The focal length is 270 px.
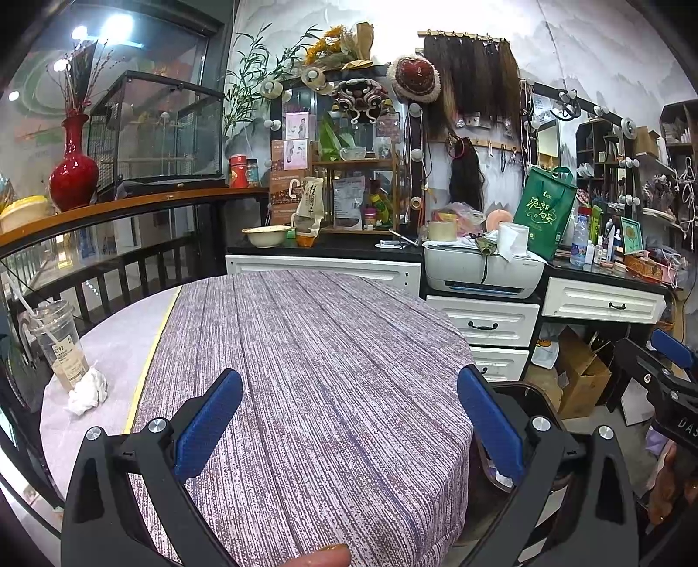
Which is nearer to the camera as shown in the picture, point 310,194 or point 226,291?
point 226,291

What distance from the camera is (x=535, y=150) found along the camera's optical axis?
0.856m

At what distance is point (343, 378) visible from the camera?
0.327m

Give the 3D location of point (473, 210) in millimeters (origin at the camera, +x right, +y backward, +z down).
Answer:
(480, -934, -322)

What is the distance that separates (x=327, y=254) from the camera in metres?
0.933

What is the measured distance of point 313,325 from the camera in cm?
46.7

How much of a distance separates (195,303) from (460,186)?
109.0 centimetres

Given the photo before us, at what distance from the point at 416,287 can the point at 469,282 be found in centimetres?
17.9

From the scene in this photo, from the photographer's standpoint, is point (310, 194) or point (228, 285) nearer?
point (228, 285)

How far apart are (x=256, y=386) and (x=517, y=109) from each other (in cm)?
137.8

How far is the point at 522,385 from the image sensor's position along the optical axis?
0.507m

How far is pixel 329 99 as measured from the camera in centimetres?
103.6

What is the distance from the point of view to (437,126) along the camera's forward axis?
982 mm

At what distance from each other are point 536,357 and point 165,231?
207.0 cm

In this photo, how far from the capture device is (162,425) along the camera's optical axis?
0.063 metres

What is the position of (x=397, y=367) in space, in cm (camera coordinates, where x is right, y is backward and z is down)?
(6.3, -34.8, 10.0)

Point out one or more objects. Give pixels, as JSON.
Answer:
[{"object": "clear plastic cup", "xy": [59, 344]}, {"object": "crumpled white tissue", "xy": [87, 390]}]
